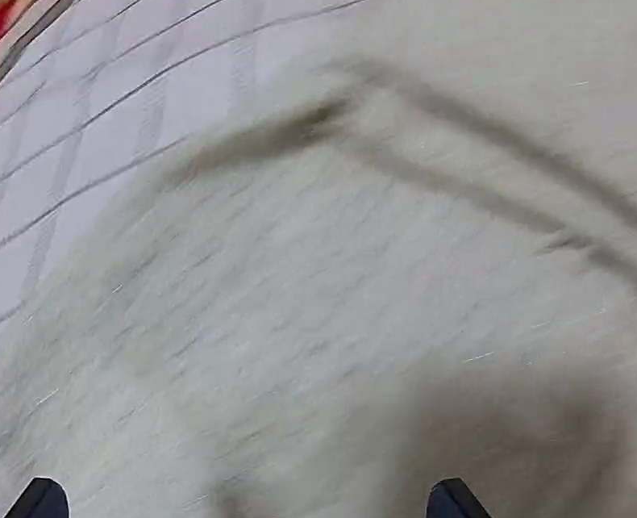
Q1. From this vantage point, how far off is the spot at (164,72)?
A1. 28.3 cm.

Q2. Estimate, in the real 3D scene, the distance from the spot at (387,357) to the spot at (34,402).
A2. 16.9 cm.

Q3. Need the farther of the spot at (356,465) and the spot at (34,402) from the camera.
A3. The spot at (34,402).

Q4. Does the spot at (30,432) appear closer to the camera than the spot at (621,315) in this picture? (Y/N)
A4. N.

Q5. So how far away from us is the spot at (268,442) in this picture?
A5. 18.1 cm.

